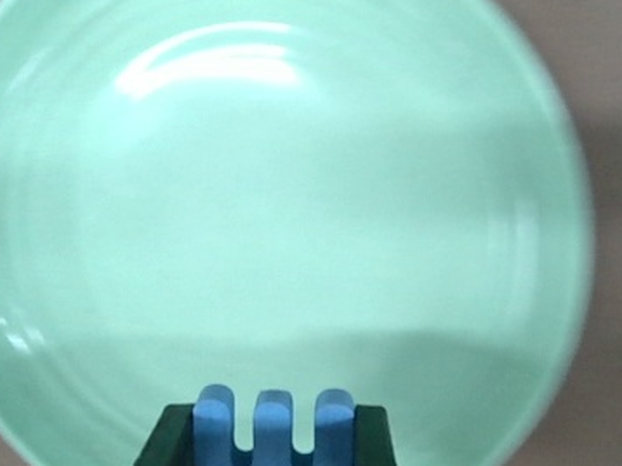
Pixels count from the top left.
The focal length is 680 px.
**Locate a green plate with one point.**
(258, 173)

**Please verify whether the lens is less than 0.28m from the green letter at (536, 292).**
not in frame

